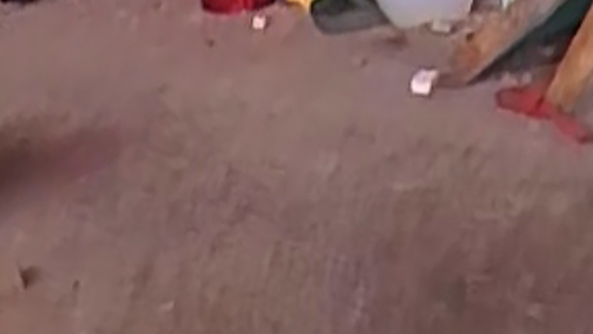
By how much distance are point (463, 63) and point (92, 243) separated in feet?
1.645

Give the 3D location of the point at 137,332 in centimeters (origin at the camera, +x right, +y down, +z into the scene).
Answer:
(-12.8, 13.4, 103.3)

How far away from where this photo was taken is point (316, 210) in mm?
1198

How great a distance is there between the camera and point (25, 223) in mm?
1239

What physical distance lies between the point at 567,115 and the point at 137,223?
1.499 ft

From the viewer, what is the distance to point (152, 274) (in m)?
1.158

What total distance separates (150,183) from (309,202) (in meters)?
0.190

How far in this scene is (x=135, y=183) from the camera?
1350mm

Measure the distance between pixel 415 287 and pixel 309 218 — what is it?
15.6 centimetres

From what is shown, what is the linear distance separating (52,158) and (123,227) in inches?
6.64

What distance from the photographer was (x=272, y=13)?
1669mm

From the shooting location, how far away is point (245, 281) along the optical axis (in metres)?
1.097

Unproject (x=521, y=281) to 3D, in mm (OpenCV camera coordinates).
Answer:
(180, 92, 1032)

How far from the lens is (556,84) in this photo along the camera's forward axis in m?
1.354

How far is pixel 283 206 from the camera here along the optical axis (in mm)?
1218

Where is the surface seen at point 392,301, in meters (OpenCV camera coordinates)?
(0.082, 0.114, 1.088)

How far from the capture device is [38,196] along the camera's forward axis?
1.307 m

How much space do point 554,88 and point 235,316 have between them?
49.8 centimetres
